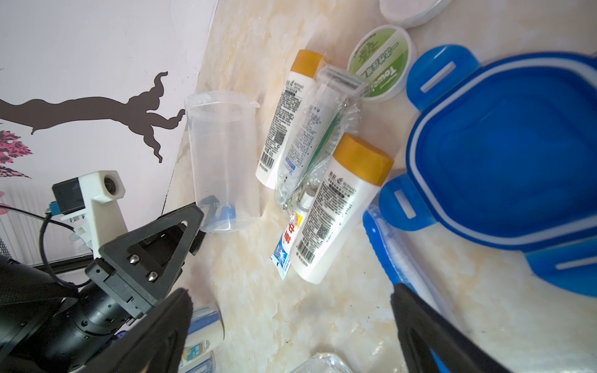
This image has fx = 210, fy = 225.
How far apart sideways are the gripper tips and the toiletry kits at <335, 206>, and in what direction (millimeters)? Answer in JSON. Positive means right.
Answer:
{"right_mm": 33}
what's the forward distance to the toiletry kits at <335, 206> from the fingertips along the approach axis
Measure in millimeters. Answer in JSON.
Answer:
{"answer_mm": 74}
